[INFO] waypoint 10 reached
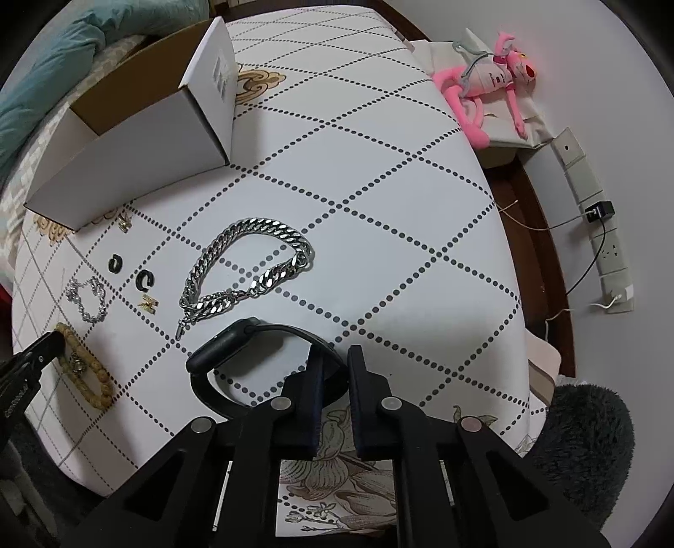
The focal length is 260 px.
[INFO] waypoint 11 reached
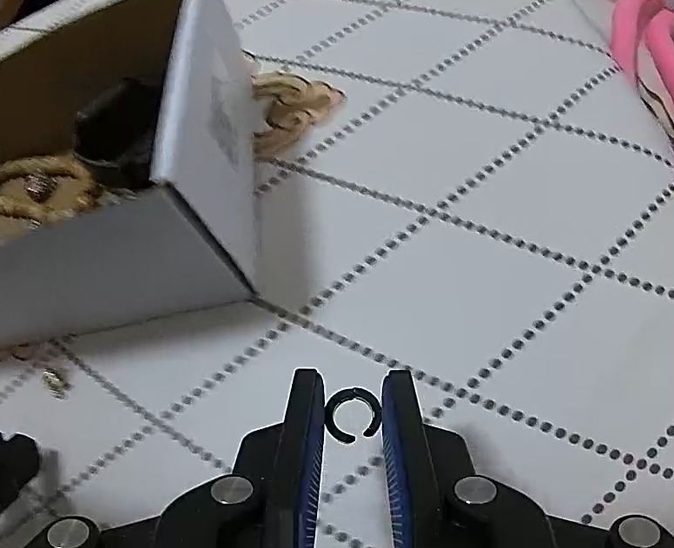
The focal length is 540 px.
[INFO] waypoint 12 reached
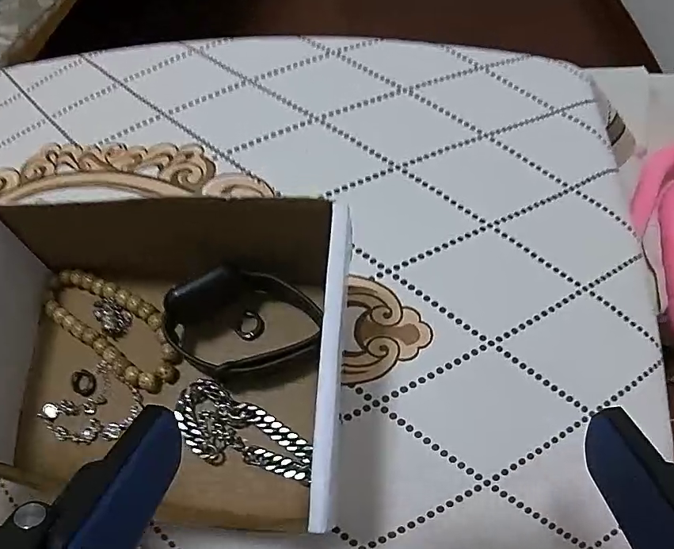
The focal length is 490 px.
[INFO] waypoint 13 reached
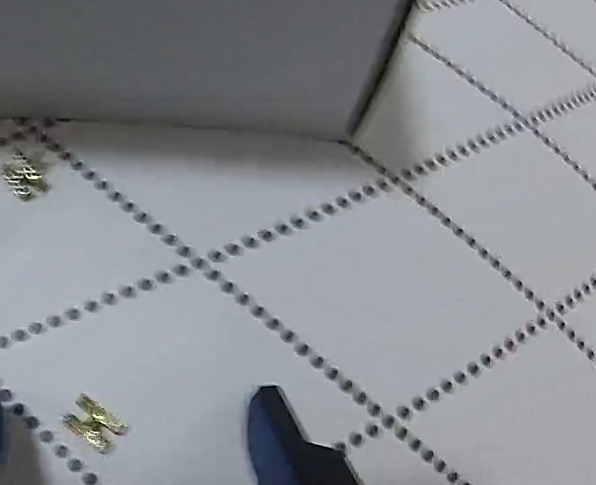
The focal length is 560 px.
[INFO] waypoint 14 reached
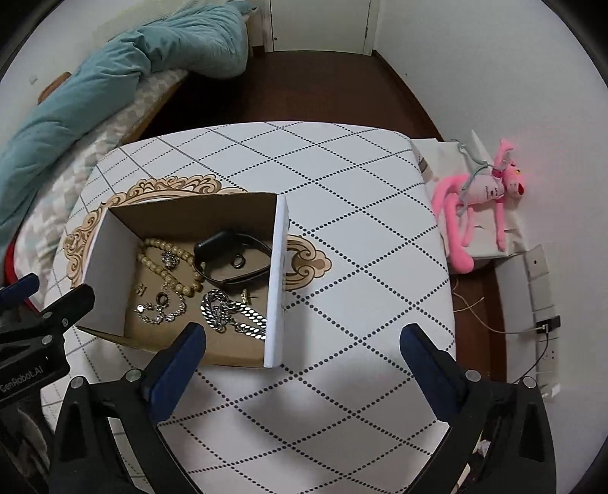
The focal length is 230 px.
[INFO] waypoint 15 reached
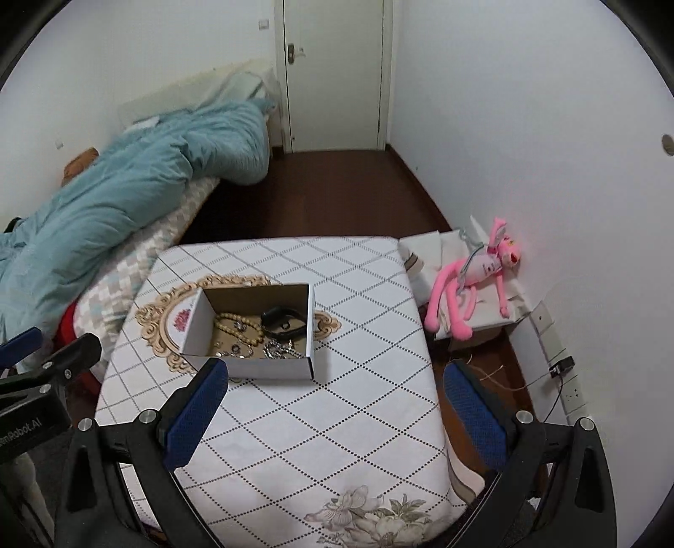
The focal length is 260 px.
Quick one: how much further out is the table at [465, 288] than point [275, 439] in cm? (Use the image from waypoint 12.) 3.2cm
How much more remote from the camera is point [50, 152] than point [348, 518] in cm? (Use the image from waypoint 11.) 11.0cm
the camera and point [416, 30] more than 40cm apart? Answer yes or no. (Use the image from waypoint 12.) yes
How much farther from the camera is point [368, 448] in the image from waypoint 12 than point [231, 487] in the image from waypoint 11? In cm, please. 13.4cm
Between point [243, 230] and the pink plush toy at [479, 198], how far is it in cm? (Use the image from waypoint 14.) 64.9cm
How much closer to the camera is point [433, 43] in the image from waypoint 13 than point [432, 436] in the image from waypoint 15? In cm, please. 9.6cm
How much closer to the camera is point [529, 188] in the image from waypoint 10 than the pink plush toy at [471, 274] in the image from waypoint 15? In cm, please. 21.7cm
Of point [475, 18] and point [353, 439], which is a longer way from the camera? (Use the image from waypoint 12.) point [475, 18]
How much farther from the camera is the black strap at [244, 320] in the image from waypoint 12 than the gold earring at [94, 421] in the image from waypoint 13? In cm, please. 11.7cm
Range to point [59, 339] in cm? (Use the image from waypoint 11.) 20.8cm
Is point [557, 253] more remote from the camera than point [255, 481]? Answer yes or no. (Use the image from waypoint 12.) yes
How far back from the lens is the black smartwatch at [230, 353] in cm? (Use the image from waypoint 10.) 11.6cm
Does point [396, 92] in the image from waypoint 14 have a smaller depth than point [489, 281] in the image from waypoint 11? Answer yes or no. no
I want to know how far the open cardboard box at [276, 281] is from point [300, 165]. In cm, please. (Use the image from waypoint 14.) 18.2cm
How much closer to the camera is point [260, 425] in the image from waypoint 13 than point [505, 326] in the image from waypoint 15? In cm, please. 68.0cm
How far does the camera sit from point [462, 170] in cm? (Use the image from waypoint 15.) 98.8cm
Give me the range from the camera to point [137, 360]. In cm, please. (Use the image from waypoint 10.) 12.7cm
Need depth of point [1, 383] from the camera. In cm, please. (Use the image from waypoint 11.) 20.5cm
